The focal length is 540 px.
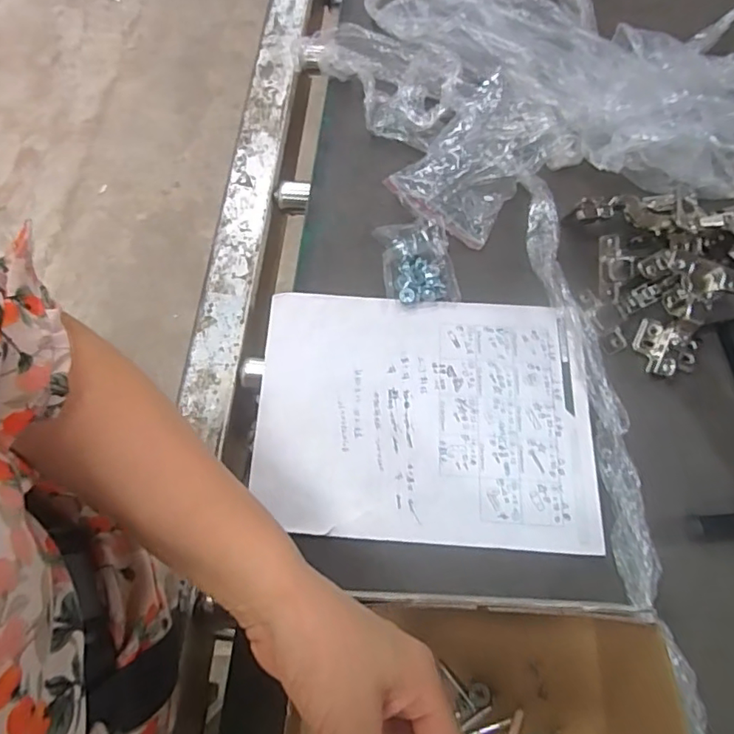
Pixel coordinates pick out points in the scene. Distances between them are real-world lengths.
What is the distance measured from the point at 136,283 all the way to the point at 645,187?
1.350 metres

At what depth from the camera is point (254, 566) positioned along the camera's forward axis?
27.1 cm

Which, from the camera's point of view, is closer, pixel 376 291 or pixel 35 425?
pixel 35 425

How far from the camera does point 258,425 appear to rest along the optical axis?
47.4 cm

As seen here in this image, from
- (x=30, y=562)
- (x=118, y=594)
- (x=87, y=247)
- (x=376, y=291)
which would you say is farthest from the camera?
(x=87, y=247)

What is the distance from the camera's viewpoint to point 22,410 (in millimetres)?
247

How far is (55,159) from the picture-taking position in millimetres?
1663

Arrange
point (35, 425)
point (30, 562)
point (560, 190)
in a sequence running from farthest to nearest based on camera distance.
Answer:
point (560, 190), point (35, 425), point (30, 562)

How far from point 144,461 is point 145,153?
1642 mm

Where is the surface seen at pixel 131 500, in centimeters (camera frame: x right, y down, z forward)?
(-11.9, 6.6, 27.5)

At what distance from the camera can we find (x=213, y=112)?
171.0cm

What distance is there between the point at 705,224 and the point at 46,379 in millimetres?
524

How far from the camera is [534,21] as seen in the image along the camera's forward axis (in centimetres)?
54.4

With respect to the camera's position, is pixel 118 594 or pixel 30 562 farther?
pixel 118 594

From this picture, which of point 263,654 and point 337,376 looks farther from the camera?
point 337,376

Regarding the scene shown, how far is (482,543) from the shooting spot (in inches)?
17.51

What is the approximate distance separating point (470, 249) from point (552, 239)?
77 mm

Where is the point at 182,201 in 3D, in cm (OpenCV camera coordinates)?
(-55.9, -50.3, 157.2)

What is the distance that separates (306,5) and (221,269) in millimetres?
398

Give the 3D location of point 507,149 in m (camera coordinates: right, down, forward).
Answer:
(0.142, -0.221, 0.533)

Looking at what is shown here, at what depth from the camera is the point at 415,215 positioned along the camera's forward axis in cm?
52.1

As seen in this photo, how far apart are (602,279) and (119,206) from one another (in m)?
1.496

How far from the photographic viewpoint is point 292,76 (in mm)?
609
